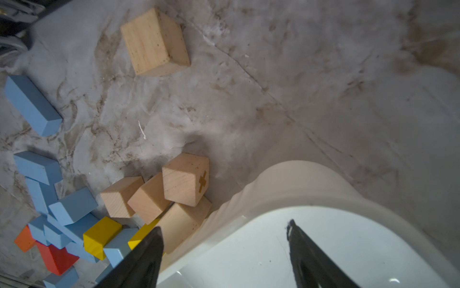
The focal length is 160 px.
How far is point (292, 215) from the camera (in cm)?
13.8
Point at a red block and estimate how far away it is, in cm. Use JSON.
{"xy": [58, 260], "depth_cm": 25.2}
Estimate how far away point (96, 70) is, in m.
0.16
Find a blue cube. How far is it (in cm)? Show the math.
Position in the image: (79, 203)
Edges: (67, 195), (80, 218)
Apparent size = sqrt((80 - 67)**2 + (218 - 195)**2) = 26 px
Real size ~ 3.1 cm
Depth = focal length * real size / apparent size = 160 * 3.1 / 26 = 19.1 cm
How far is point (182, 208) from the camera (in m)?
0.14
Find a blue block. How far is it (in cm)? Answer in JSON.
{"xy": [40, 168], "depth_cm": 20.7}
